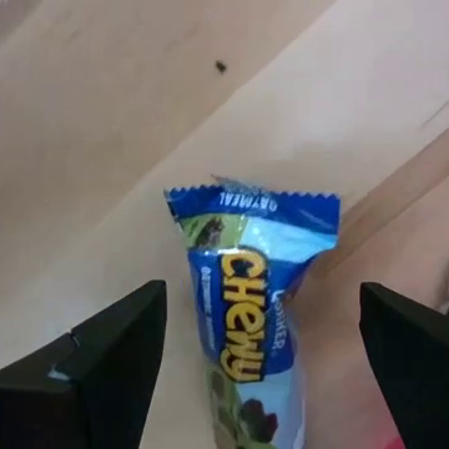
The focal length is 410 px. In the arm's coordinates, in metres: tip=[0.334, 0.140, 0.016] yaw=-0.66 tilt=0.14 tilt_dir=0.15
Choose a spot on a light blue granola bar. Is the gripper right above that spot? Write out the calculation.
Light blue granola bar: pixel (252, 321)
Going straight down, the gripper lands at: (263, 299)
Error right in the image ≈ -0.005 m
Error up in the image ≈ 0.002 m
Image right, in the arm's axes = (cos(yaw), sin(yaw)) = (cos(-0.66), sin(-0.66)) = (0.790, -0.613)
Image up, in the arm's axes = (-sin(yaw), cos(yaw)) = (0.613, 0.790)
Move = error right * image right + error up * image up = -0.005 * (0.790, -0.613) + 0.002 * (0.613, 0.790) = (-0.003, 0.005) m
Target = tip + move = (0.334, 0.140) + (-0.003, 0.005) = (0.331, 0.145) m
Distance to move = sqrt((-0.003)^2 + 0.005^2) = 0.006 m
Lined up (within 0.02 m)? 0.006 < 0.02, so yes
